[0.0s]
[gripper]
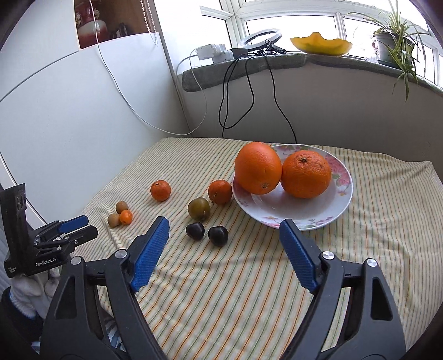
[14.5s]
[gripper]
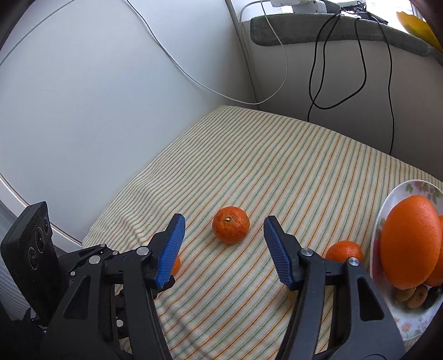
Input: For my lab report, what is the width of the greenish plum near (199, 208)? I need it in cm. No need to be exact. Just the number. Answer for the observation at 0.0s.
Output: 3
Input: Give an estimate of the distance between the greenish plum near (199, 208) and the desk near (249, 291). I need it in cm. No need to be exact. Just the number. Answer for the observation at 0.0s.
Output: 13
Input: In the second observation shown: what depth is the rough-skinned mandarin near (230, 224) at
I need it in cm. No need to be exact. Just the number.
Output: 16
